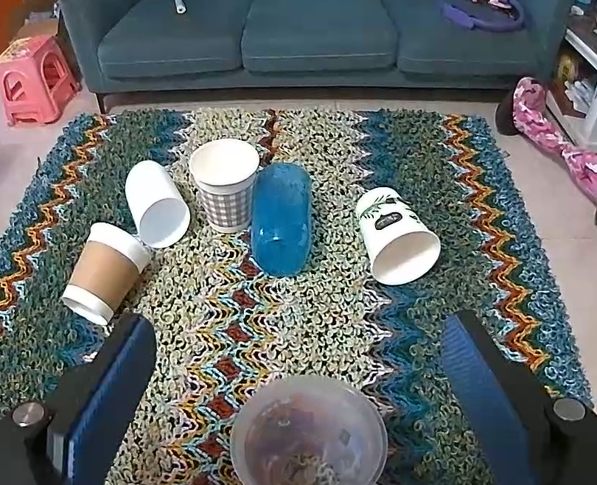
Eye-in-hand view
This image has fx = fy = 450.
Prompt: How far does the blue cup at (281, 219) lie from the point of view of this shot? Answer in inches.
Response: Maybe 16.9 in.

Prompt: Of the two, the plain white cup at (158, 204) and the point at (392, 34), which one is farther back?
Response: I'd go with the point at (392, 34).

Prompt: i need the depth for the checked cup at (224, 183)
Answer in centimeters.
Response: About 43.3 cm from the camera.

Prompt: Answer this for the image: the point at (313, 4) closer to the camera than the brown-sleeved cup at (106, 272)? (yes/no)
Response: No

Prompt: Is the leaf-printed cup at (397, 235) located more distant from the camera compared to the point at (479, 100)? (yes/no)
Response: No

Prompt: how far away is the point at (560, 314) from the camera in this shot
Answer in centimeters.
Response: Approximately 41.2 cm.

